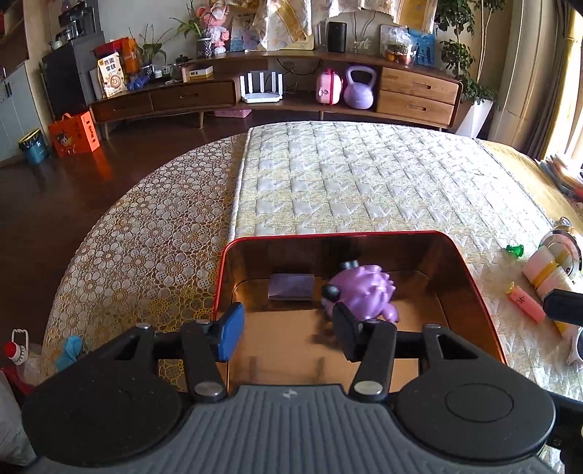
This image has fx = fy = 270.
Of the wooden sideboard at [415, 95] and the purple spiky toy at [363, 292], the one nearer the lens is the purple spiky toy.
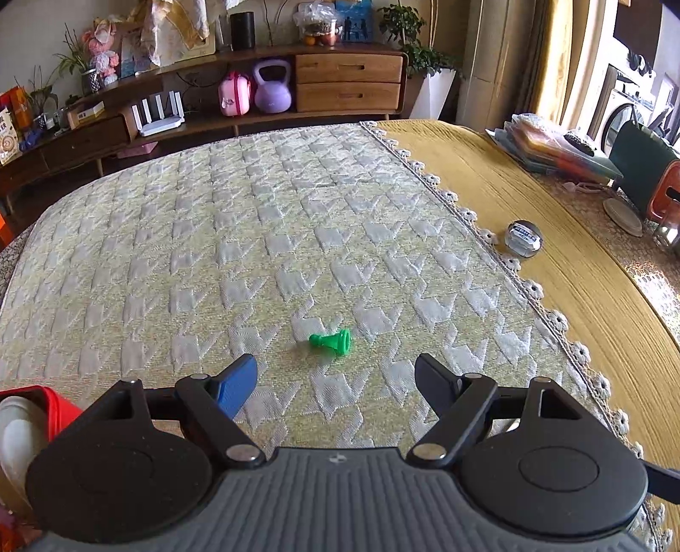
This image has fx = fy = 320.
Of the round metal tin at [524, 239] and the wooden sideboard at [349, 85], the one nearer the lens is the round metal tin.
